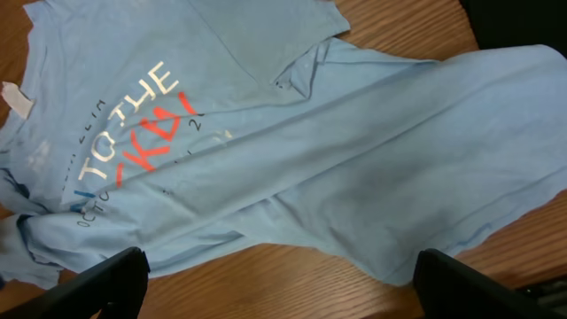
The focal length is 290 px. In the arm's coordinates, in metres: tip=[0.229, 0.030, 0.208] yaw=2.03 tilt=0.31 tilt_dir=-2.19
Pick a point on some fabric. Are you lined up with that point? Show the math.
Fabric: at (191, 153)
Going straight down, the gripper lands at: (313, 160)
Gap right in the image ≈ -0.140 m
Gap up in the image ≈ 0.003 m
Image right, in the arm's axes = (cos(yaw), sin(yaw)) = (cos(2.03), sin(2.03)) = (-0.443, 0.896)
Image up, in the arm's axes = (-sin(yaw), cos(yaw)) = (-0.896, -0.443)
Move = gap right × image right + gap up × image up = -0.140 × (-0.443, 0.896) + 0.003 × (-0.896, -0.443) = (0.059, -0.127) m
New position = tip + move = (0.229, 0.030) + (0.059, -0.127) = (0.288, -0.097) m
Length of the move = √(0.059² + (-0.127)²) = 0.140 m
Lined up (within 0.02 m)? 0.140 ≥ 0.02, so no
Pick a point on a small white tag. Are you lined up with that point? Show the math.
Small white tag: at (16, 100)
Going straight down, the gripper lands at: (313, 160)
Gap right in the image ≈ -0.380 m
Gap up in the image ≈ 0.066 m
Image right, in the arm's axes = (cos(yaw), sin(yaw)) = (cos(2.03), sin(2.03)) = (-0.443, 0.896)
Image up, in the arm's axes = (-sin(yaw), cos(yaw)) = (-0.896, -0.443)
Move = gap right × image right + gap up × image up = -0.380 × (-0.443, 0.896) + 0.066 × (-0.896, -0.443) = (0.109, -0.370) m
New position = tip + move = (0.229, 0.030) + (0.109, -0.370) = (0.338, -0.340) m
Length of the move = √(0.109² + (-0.370)²) = 0.386 m
Lined up (within 0.02 m)? 0.386 ≥ 0.02, so no
